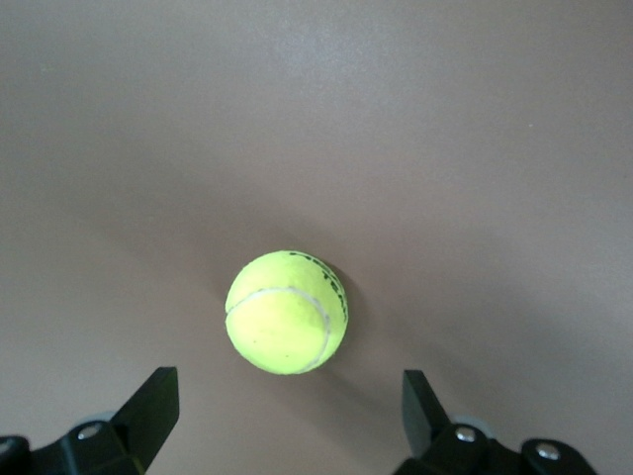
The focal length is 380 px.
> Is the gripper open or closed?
The gripper is open.
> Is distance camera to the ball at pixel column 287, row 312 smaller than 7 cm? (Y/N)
N
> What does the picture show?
A yellow-green tennis ball sits on a plain greyish surface, with two black gripper fingers at the bottom of the view.
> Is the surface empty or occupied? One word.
Occupied
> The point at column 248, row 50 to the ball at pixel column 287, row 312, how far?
14.5 cm
